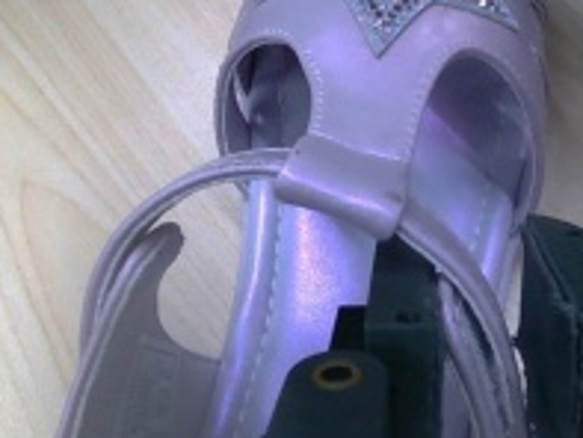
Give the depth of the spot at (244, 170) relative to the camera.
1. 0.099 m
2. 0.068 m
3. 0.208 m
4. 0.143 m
1
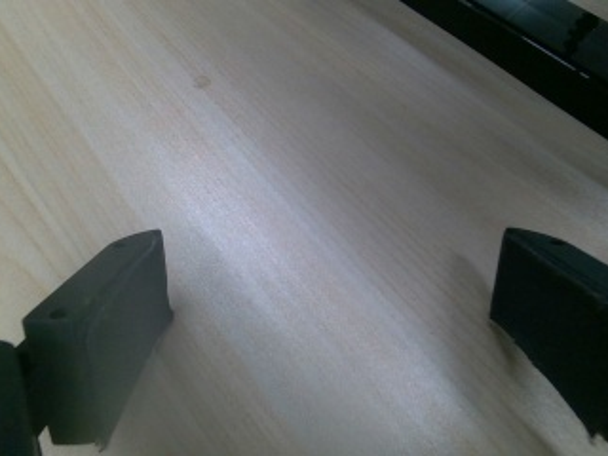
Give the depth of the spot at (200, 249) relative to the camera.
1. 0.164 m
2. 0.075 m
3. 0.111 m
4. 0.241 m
3
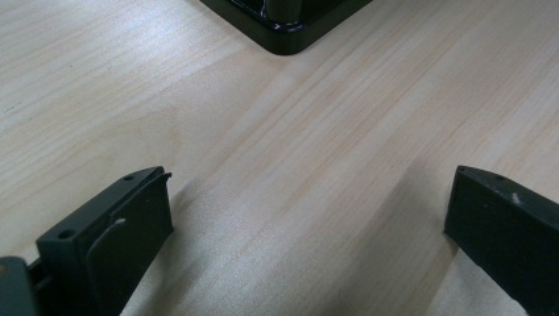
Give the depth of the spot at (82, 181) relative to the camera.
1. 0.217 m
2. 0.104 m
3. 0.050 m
2
